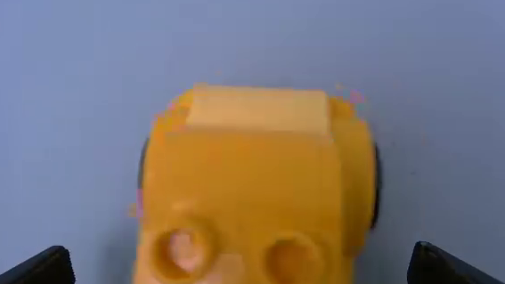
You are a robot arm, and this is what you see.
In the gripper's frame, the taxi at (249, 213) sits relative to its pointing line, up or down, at 29 millimeters up.
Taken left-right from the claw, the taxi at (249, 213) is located 2 millimeters to the right.
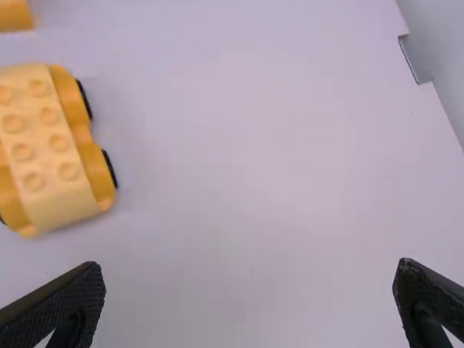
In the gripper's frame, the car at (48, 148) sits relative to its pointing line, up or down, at 13 millimeters up.
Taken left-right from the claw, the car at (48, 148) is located 104 millimeters to the left.
